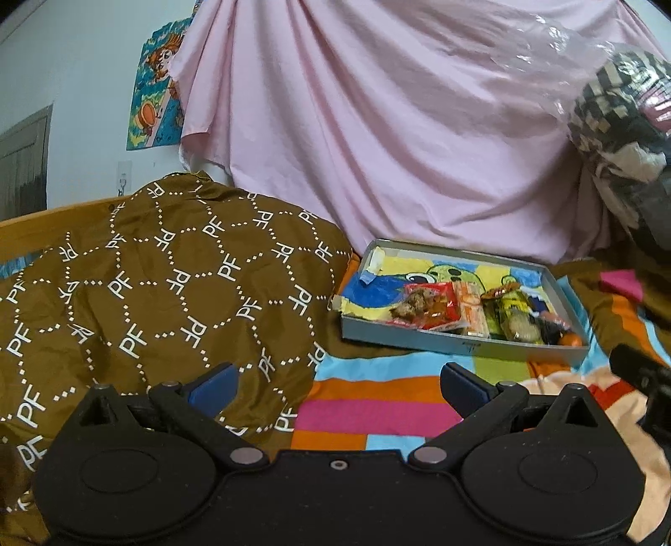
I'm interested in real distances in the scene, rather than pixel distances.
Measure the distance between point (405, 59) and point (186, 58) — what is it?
436mm

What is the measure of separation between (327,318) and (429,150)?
0.372 meters

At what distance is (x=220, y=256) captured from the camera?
1.281 feet

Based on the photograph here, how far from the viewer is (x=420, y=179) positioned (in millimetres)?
558

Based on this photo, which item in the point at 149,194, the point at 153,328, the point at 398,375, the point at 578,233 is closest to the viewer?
the point at 153,328

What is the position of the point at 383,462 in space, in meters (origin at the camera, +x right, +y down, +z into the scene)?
(0.010, 0.038, 0.061)

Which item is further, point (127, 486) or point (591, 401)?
point (591, 401)

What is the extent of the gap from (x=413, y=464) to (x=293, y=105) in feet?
1.926

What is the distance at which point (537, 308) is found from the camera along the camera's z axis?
0.413m

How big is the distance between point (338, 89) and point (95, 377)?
61.0cm

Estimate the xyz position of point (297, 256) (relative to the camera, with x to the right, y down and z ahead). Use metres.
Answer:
(-0.055, -0.044, 0.414)

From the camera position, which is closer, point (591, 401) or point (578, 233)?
point (591, 401)

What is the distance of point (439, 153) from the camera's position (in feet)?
1.769

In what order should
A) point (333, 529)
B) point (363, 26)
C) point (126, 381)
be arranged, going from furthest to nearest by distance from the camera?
point (363, 26), point (126, 381), point (333, 529)

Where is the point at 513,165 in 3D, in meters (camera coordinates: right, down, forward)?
(0.352, -0.251, 0.529)

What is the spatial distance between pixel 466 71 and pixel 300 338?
2.017 ft

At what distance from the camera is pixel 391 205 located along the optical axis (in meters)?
0.555

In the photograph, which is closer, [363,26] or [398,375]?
[398,375]

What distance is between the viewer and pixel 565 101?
433mm

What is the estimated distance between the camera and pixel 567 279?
444 mm

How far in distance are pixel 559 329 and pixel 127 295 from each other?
1.786ft

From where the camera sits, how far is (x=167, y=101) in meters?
0.593

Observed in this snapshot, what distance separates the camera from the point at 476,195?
1.770 feet
